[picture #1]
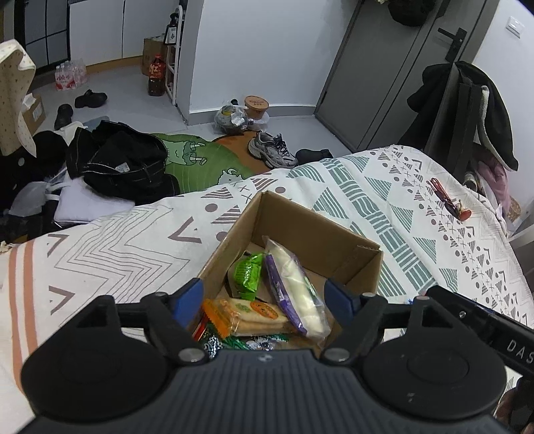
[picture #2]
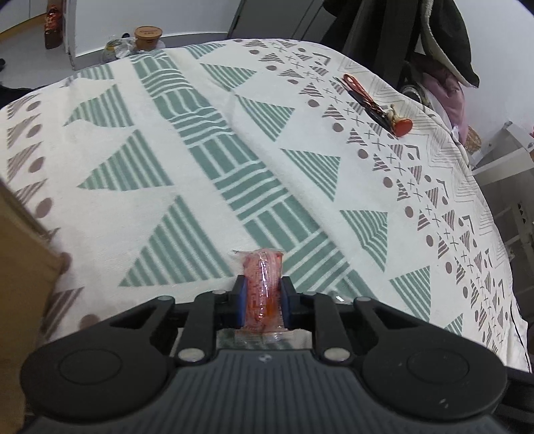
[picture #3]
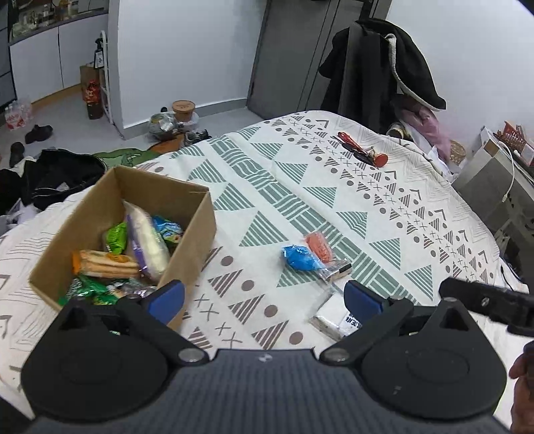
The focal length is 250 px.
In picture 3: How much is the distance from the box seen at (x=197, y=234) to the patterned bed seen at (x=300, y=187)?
roughly 264 mm
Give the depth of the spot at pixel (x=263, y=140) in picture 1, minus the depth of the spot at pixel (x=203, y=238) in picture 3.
858 mm
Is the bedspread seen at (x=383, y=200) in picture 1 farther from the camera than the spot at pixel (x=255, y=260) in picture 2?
yes
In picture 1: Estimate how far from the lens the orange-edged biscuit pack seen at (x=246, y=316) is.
roughly 220 mm
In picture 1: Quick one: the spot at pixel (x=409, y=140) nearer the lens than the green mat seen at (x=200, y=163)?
yes
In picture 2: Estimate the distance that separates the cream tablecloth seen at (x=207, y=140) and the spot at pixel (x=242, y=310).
roughly 164 mm
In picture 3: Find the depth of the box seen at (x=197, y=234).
roughly 272 mm
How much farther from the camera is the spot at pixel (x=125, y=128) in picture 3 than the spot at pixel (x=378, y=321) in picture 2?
1109 mm
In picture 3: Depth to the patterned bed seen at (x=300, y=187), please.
roughly 477 mm
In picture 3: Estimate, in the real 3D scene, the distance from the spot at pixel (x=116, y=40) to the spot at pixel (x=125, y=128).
roughly 523 mm
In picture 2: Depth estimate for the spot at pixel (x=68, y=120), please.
roughly 169 mm
